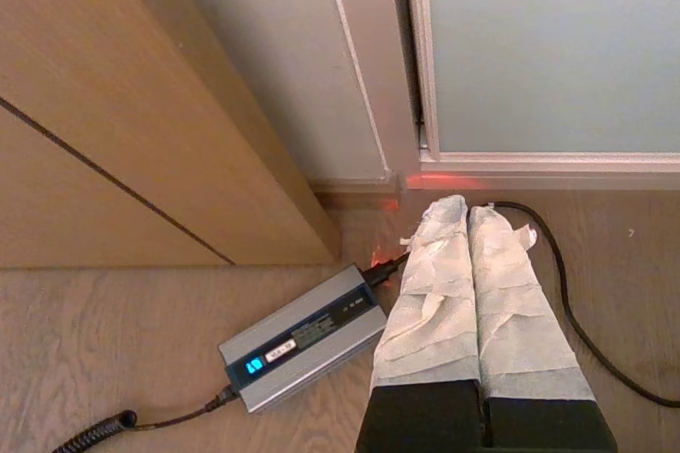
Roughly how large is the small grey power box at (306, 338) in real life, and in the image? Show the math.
True span ≈ 22.0 cm
Opposite edges: (232, 384), (374, 297)
Span in pixels = √((374 − 232)² + (384 − 297)²) = 167 px
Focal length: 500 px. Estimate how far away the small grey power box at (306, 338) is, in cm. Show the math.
Depth = focal length × true span / span in pixels = 500 × 22.0 / 167 = 65.9 cm
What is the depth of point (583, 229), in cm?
75.5
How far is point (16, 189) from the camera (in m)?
0.52
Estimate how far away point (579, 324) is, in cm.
70.6
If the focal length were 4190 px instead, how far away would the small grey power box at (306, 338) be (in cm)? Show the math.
Depth = focal length × true span / span in pixels = 4190 × 22.0 / 167 = 552.0 cm
